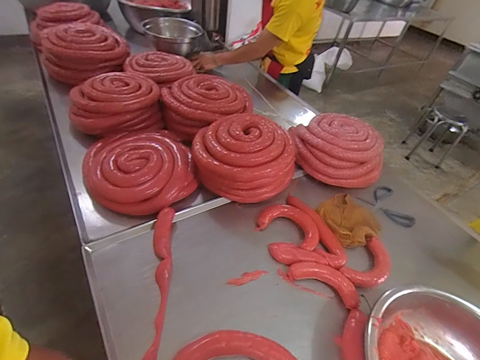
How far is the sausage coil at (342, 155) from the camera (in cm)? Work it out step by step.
Endpoints: (295, 147), (383, 147)
Physical span ≈ 32.7 cm
Span in the image = 383 − 295 = 88 px
Focal length ≈ 260 px
Depth = focal length × physical span / span in the image = 260 × 32.7 / 88 = 96.6 cm
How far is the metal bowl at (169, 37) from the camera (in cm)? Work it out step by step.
Endpoints: (142, 22), (202, 36)
Physical span ≈ 35.1 cm
Span in the image = √((202 − 142)² + (36 − 22)²) = 62 px
Depth = focal length × physical span / span in the image = 260 × 35.1 / 62 = 147.2 cm
